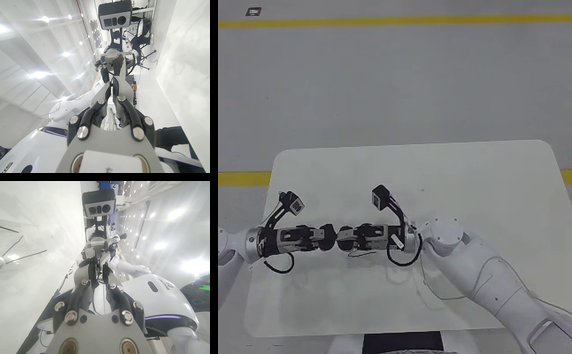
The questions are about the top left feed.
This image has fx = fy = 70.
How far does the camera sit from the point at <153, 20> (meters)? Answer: Approximately 2.13 m
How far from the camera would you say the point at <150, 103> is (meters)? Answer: Approximately 2.33 m
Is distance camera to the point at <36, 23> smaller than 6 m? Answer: Yes
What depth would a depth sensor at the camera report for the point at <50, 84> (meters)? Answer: Approximately 3.84 m
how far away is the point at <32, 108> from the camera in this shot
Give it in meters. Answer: Approximately 3.36 m
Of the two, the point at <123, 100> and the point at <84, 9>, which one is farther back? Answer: The point at <84, 9>
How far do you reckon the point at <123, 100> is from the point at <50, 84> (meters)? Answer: Approximately 4.95 m
